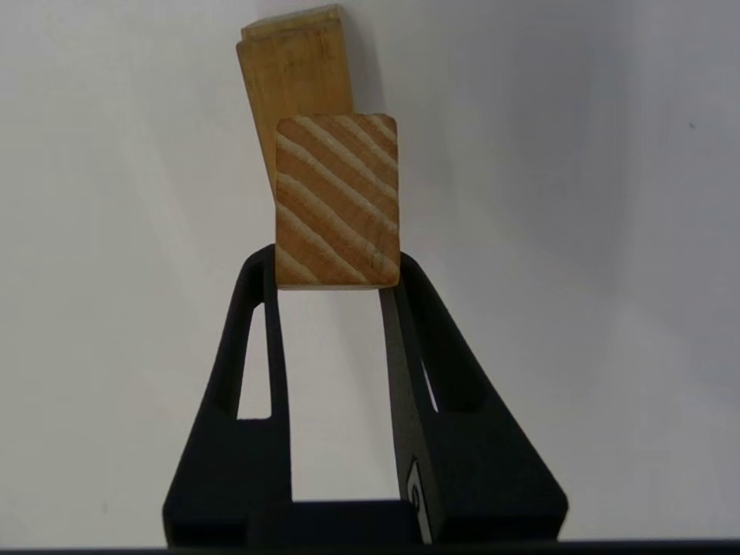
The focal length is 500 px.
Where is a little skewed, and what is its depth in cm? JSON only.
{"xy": [297, 78], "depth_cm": 13.5}
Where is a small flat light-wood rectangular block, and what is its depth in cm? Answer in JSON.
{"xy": [337, 200], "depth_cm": 9.8}
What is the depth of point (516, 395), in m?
0.244
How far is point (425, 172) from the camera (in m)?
0.191
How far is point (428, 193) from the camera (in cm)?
19.5
